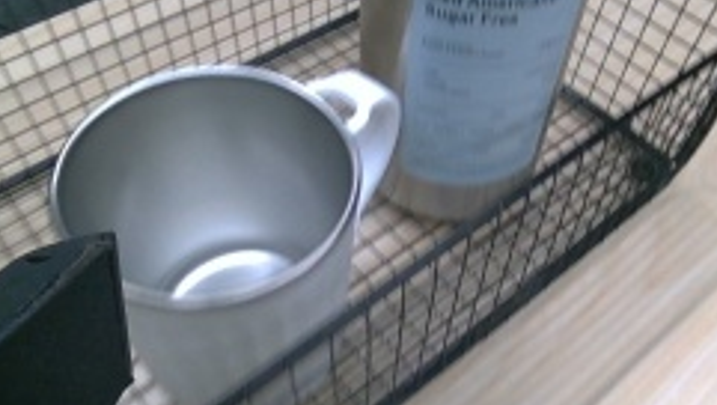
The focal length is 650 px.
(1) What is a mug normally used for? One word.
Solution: Drinking
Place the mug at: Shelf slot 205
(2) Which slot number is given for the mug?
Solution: Slot 205
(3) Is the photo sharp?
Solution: No, the photo is somewhat blurry and low in resolution.
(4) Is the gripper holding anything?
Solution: No, the gripper does not appear to be holding anything.
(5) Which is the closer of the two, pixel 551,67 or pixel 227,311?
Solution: pixel 227,311
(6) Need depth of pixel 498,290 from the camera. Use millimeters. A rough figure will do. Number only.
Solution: 286
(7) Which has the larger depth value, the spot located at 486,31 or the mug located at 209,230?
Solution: mug
